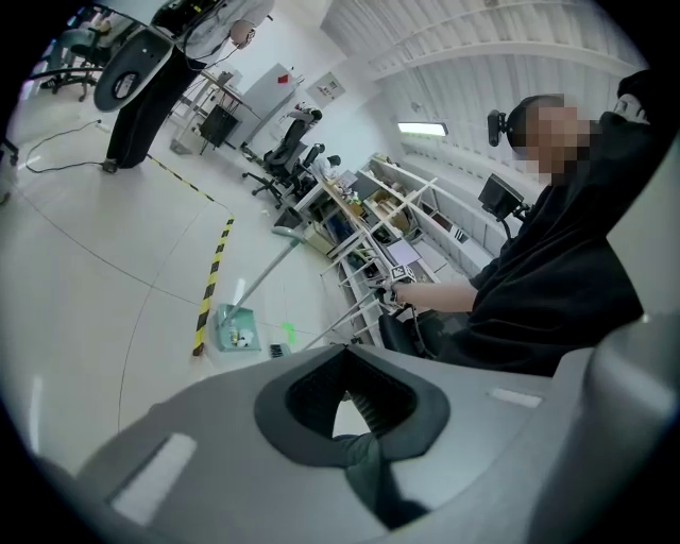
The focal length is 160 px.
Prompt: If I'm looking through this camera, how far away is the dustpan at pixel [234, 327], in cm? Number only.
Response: 70.8

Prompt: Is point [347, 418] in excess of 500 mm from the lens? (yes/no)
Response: yes

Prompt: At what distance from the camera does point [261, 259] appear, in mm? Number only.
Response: 1230

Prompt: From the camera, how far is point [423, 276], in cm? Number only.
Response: 133.4

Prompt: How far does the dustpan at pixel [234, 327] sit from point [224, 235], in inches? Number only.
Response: 28.1

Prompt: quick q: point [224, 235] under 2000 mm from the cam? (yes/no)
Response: yes

